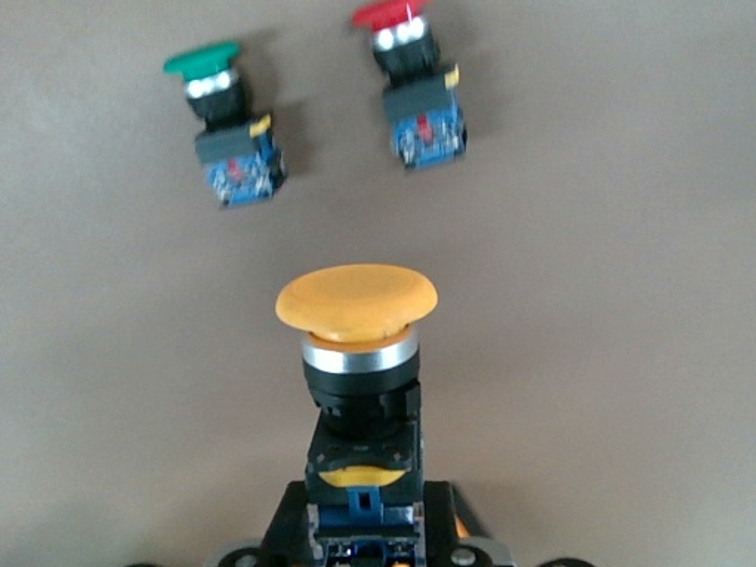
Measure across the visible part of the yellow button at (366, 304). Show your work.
True size ≈ 4.0 cm
Edge pixels: (275, 304), (437, 304)
Apparent size = 437 − 275 = 162 px
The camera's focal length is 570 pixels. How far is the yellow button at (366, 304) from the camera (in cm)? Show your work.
Depth = focal length × true size ÷ apparent size = 570 × 4.0 ÷ 162 = 14.1 cm
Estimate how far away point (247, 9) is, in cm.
28.8
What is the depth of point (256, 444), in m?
0.445
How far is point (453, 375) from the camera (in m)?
0.389
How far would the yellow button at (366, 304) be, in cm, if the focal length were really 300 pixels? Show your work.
Depth = focal length × true size ÷ apparent size = 300 × 4.0 ÷ 162 = 7.4 cm
